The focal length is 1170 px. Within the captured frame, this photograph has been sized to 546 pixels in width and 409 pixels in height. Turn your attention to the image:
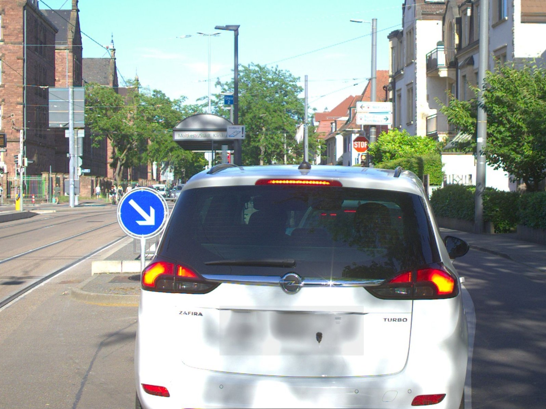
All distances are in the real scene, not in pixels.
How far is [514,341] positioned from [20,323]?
527 cm

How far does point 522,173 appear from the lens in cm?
3736

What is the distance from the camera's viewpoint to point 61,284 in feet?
58.1

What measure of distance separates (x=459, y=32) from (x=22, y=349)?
5752 cm

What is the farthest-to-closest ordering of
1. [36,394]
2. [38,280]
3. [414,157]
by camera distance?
[414,157], [38,280], [36,394]

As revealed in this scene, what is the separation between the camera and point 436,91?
6669cm

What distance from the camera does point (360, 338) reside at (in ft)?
19.0

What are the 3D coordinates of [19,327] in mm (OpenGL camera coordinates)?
(-2679, -1299, -12430)

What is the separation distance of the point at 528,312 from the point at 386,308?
29.8ft

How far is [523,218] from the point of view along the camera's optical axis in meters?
33.9

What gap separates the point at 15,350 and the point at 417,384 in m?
5.77

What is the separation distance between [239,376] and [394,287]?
90cm

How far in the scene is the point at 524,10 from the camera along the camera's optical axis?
49508mm

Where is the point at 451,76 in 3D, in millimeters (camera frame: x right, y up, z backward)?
(10200, 7273, -66728)

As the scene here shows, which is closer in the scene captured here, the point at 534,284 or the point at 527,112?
the point at 534,284

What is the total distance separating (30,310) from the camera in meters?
14.1

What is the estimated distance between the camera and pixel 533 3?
49405mm

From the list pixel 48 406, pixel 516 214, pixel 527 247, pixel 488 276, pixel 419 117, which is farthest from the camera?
pixel 419 117

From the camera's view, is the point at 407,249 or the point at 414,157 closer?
the point at 407,249

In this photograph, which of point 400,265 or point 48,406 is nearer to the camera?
point 400,265

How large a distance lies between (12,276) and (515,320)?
363 inches

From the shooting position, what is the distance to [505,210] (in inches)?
1340

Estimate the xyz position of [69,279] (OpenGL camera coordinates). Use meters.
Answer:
(-3.19, -1.18, -18.38)
